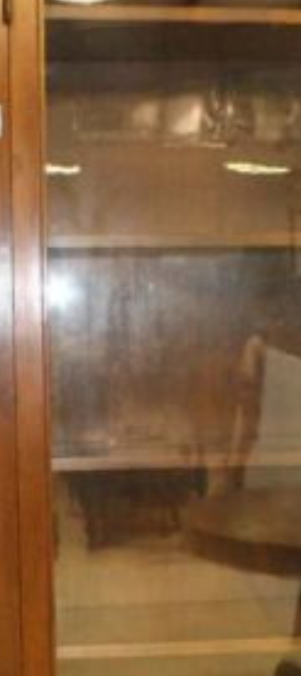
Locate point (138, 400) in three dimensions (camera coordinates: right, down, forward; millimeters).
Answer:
(-15, 78, 1454)

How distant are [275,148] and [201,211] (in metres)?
0.12

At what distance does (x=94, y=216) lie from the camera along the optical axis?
1439 mm

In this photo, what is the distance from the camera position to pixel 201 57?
1.48 meters

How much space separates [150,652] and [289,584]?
0.20 metres

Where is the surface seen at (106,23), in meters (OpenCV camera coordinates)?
(-0.05, -0.37, 1.44)

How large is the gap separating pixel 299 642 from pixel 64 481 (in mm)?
380

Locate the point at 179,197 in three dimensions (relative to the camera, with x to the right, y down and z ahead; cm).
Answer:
(4, -17, 147)

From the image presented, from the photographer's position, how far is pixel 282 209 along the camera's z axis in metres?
1.48

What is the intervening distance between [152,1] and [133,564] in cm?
68

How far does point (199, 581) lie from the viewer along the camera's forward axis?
1.48 m

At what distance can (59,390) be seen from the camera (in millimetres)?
1414

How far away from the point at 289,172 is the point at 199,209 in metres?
0.12

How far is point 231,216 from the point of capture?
1.48m

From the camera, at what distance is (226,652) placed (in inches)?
58.1

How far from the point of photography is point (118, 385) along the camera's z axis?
1443mm

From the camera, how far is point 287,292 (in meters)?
1.47
